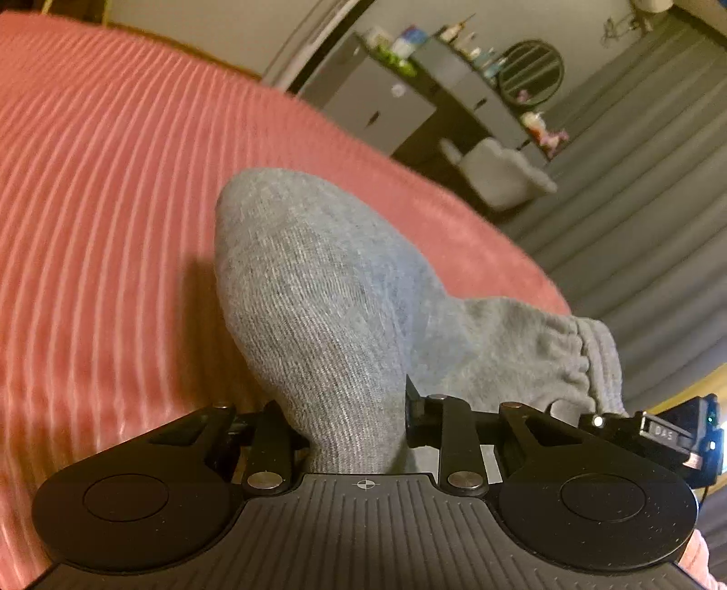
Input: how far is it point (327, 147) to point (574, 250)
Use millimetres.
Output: Around 1478 mm
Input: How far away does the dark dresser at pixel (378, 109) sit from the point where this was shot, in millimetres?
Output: Around 1249 mm
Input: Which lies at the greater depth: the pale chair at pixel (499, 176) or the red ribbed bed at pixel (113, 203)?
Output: The pale chair
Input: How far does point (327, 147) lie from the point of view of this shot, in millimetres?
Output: Around 389 mm
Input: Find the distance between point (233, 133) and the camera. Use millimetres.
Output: Around 284 mm
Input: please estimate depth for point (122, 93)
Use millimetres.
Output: Around 207 mm
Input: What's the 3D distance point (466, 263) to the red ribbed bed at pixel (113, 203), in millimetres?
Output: Around 447 mm
